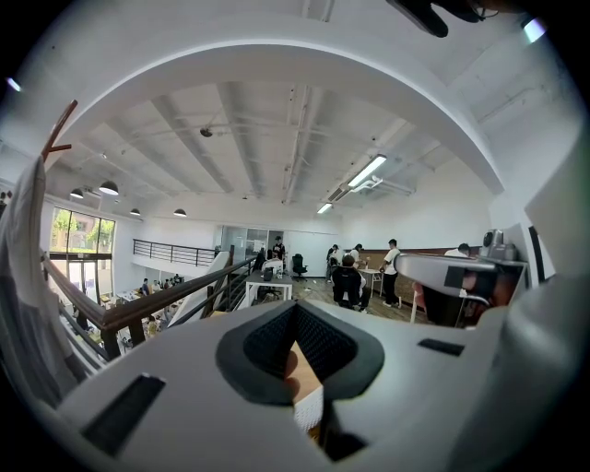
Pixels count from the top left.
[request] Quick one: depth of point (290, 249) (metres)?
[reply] 6.034m
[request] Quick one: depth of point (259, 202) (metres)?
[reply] 5.915m
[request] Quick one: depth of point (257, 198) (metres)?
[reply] 5.900m
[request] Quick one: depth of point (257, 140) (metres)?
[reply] 2.677m
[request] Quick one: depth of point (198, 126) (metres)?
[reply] 1.528m
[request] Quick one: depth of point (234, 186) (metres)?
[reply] 5.160m
